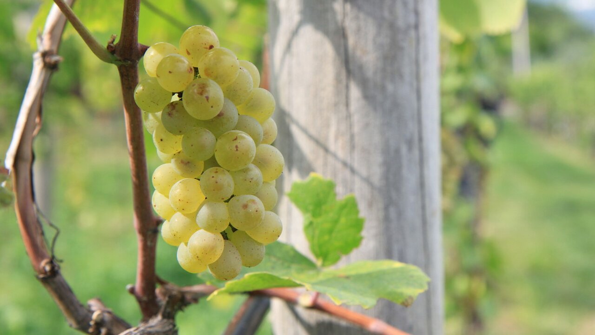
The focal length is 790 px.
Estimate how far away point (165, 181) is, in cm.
31.8
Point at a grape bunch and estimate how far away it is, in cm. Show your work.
Position in the image: (211, 152)
Opposite edges: (189, 27), (233, 278)
Size in the image = sqrt((233 - 189)^2 + (278 - 27)^2) = 255 px
Real size ≈ 9.9 cm
Depth = focal length * real size / size in the image = 790 * 9.9 / 255 = 30.7 cm
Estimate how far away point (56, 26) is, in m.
0.395
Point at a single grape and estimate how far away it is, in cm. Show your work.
Position in the image: (203, 98)
Opposite edges: (200, 78), (206, 119)
Size in the image = sqrt((206 - 200)^2 + (119 - 78)^2) = 41 px
Real size ≈ 1.5 cm
Depth = focal length * real size / size in the image = 790 * 1.5 / 41 = 28.9 cm
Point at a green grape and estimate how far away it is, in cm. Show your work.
Position in the image: (234, 150)
Opposite edges: (216, 159), (253, 140)
Size in the image = sqrt((253 - 216)^2 + (159 - 140)^2) = 42 px
Real size ≈ 1.6 cm
Depth = focal length * real size / size in the image = 790 * 1.6 / 42 = 30.1 cm
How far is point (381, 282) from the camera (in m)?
0.391
